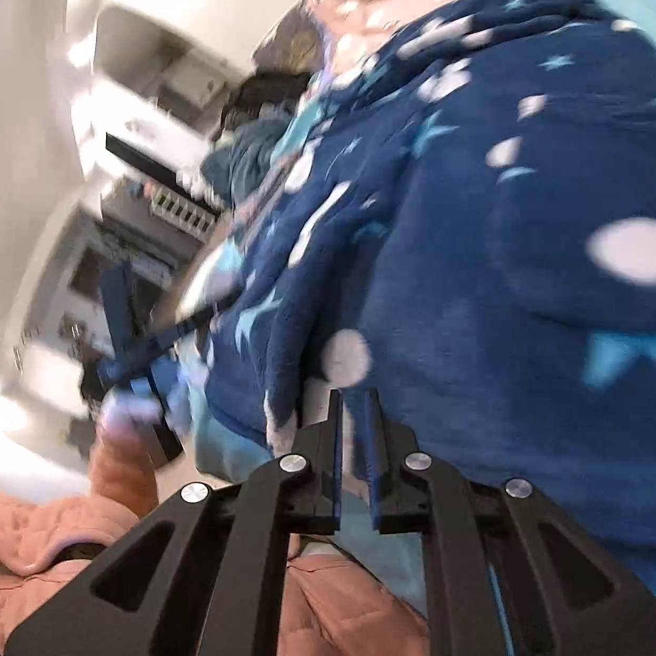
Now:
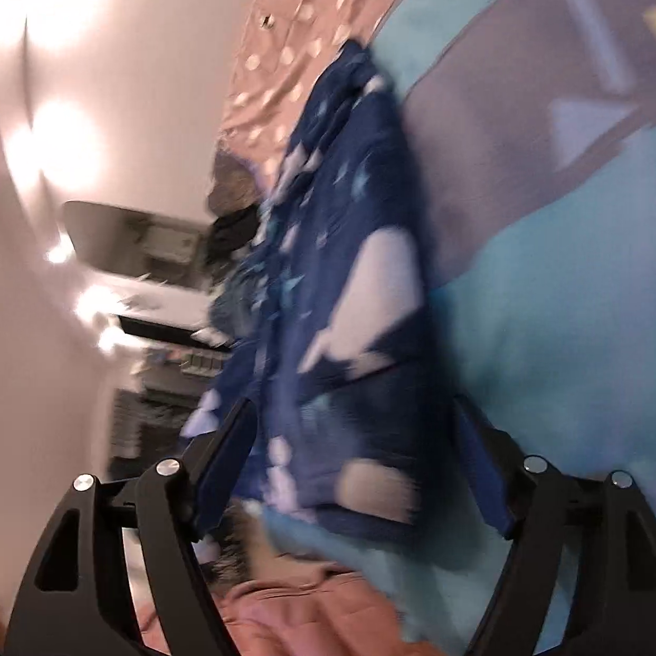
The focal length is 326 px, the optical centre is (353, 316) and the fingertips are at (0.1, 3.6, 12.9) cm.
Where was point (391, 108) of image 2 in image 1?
out of view
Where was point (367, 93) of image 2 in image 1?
[625, 27]
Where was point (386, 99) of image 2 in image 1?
[651, 49]
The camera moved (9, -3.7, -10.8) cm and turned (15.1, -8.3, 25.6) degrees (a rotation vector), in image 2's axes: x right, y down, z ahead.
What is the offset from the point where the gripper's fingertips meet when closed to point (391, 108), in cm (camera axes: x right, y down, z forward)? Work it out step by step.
Match in image 1: out of view, so can't triangulate
Depth by eye ≈ 20.8 cm
Right of the camera ≈ 2.8 cm
Down from the camera ≈ -15.8 cm
Offset = (right, down, depth) - fingertips = (2.8, -15.8, 20.8) - (0.1, 3.6, 12.9) = (2.7, -19.4, 7.9) cm
Between the fingers? no
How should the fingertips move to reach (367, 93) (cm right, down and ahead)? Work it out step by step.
Match in image 1: (625, 27)
Lens distortion: too large to triangulate
Depth by eye ≈ 22.6 cm
Right of the camera ≈ 1.2 cm
Down from the camera ≈ -18.7 cm
Offset = (right, down, depth) - fingertips = (1.2, -18.7, 22.6) - (0.1, 3.6, 12.9) = (1.1, -22.3, 9.7) cm
Between the fingers? no
